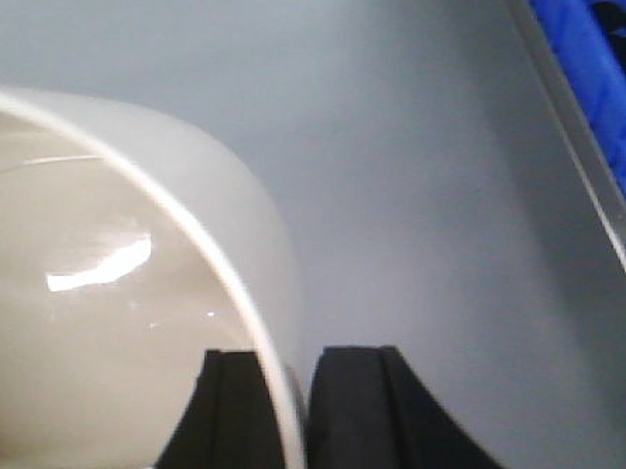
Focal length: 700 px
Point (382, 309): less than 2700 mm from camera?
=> yes
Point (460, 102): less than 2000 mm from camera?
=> yes
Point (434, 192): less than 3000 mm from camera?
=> yes
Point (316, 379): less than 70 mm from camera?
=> no
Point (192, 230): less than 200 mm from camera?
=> yes
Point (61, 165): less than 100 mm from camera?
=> no
